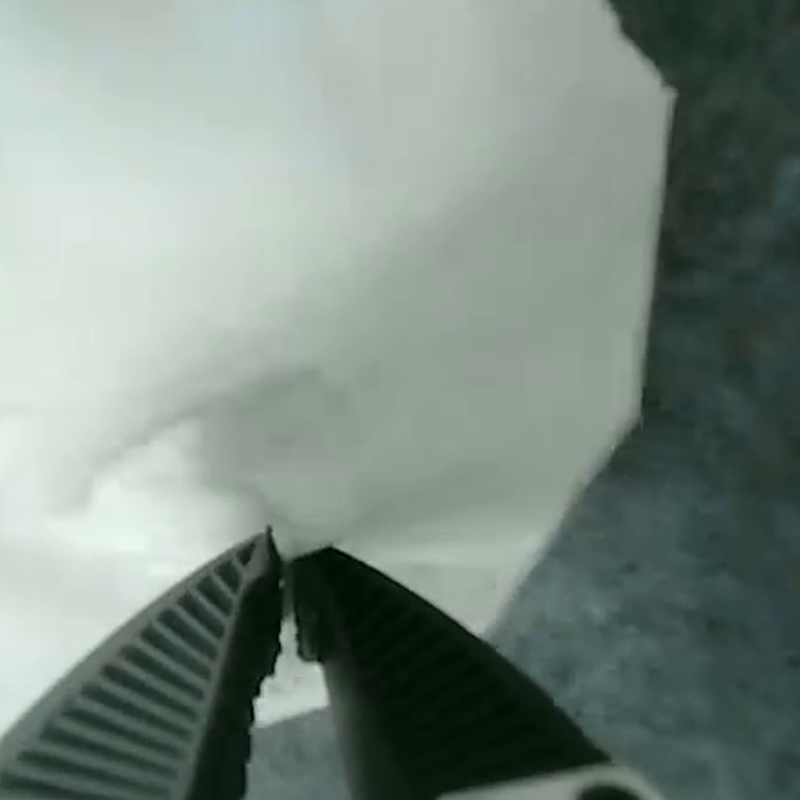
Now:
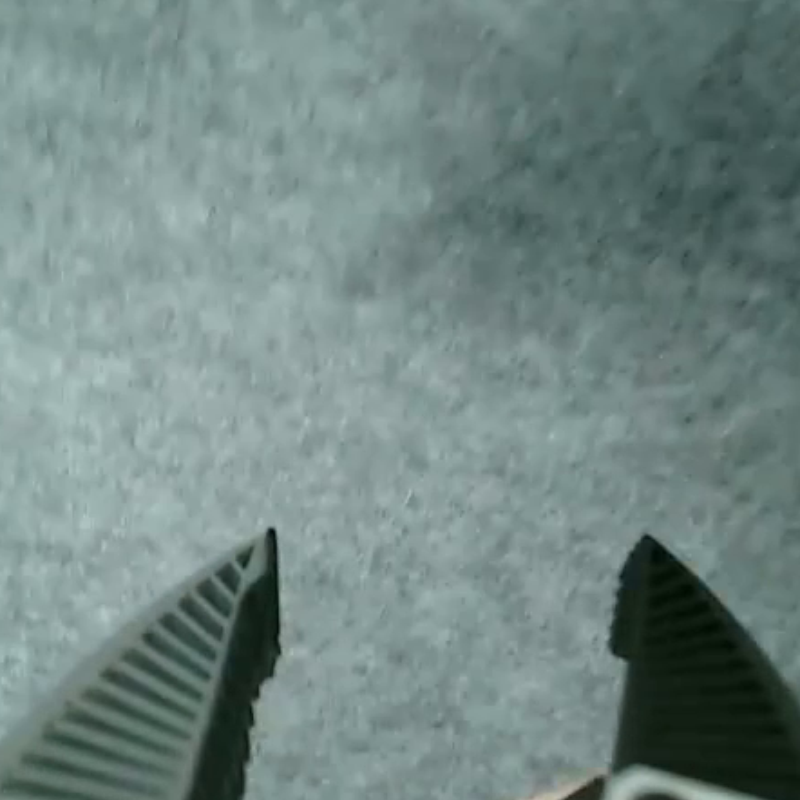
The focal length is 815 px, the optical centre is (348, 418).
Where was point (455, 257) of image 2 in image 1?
[623, 665]
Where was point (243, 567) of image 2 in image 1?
on the gripper
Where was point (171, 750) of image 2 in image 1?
on the gripper
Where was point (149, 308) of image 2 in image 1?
hidden
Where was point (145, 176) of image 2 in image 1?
hidden
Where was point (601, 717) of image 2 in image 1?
out of view
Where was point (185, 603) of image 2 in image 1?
on the gripper
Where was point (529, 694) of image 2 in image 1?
out of view
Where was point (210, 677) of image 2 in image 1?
on the gripper
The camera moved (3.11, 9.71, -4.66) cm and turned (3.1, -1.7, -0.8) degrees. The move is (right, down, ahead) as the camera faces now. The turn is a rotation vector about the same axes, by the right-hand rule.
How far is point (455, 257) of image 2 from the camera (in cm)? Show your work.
Match in image 1: (623, 665)
Lens distortion: small
Corrected for the turn = (623, 665) rotated by (-3.1, 1.7, 0.8) degrees = (652, 721)
Shift in y = 721 - 257 = 464 px
Pixels from centre = 721 - 418 = 303 px
Depth = (focal length · move down - pixels from centre · move ahead) / shift = (815 · 9.71 - 303 · (-4.66)) / 464 = (7913.65 - (-1411.98)) / 464 = 9325.63 / 464 = 20.1 cm
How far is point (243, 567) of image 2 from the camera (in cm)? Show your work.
Match in image 1: it moves with the camera, so can't triangulate
Estimated depth ≈ 11.9 cm
